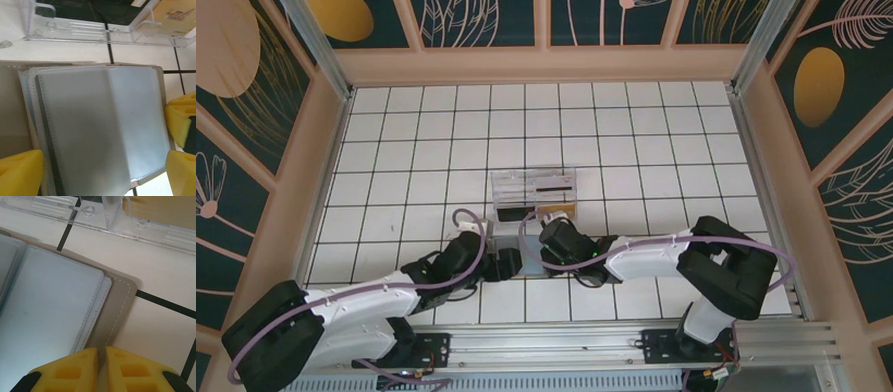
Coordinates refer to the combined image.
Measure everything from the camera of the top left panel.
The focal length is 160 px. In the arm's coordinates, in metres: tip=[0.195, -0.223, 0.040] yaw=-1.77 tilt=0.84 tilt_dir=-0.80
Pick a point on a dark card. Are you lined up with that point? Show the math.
Dark card: at (75, 8)
Spot straight below the gripper: (88, 153)
Offset right in the image ≈ -0.015 m
Offset up in the image ≈ 0.105 m
Image right, in the arm's axes = (cos(yaw), sin(yaw)) = (cos(-1.77), sin(-1.77)) = (-0.198, -0.980)
Image up, in the arm's axes = (-sin(yaw), cos(yaw)) = (0.980, -0.198)
Move = offset right × image right + offset up × image up = -0.015 × (-0.198, -0.980) + 0.105 × (0.980, -0.198) = (0.106, -0.006) m
Target = tip + move = (0.195, -0.223) + (0.106, -0.006) = (0.301, -0.229) m
Length of the move = √(0.106² + (-0.006)²) = 0.106 m
Lined up (within 0.02 m)? 0.106 ≥ 0.02, so no
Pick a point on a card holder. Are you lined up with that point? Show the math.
Card holder: at (95, 126)
Spot straight below the gripper: (88, 153)
Offset right in the image ≈ 0.005 m
Offset up in the image ≈ 0.018 m
Image right, in the arm's axes = (cos(yaw), sin(yaw)) = (cos(-1.77), sin(-1.77)) = (-0.198, -0.980)
Image up, in the arm's axes = (-sin(yaw), cos(yaw)) = (0.980, -0.198)
Move = offset right × image right + offset up × image up = 0.005 × (-0.198, -0.980) + 0.018 × (0.980, -0.198) = (0.017, -0.008) m
Target = tip + move = (0.195, -0.223) + (0.017, -0.008) = (0.212, -0.231) m
Length of the move = √(0.017² + (-0.008)²) = 0.019 m
Lined up (within 0.02 m)? 0.019 < 0.02, so yes
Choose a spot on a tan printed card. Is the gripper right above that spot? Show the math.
Tan printed card: at (177, 16)
Spot straight below the gripper: (88, 153)
Offset right in the image ≈ 0.089 m
Offset up in the image ≈ 0.131 m
Image right, in the arm's axes = (cos(yaw), sin(yaw)) = (cos(-1.77), sin(-1.77)) = (-0.198, -0.980)
Image up, in the arm's axes = (-sin(yaw), cos(yaw)) = (0.980, -0.198)
Move = offset right × image right + offset up × image up = 0.089 × (-0.198, -0.980) + 0.131 × (0.980, -0.198) = (0.111, -0.113) m
Target = tip + move = (0.195, -0.223) + (0.111, -0.113) = (0.306, -0.336) m
Length of the move = √(0.111² + (-0.113)²) = 0.158 m
Lined up (within 0.02 m)? 0.158 ≥ 0.02, so no
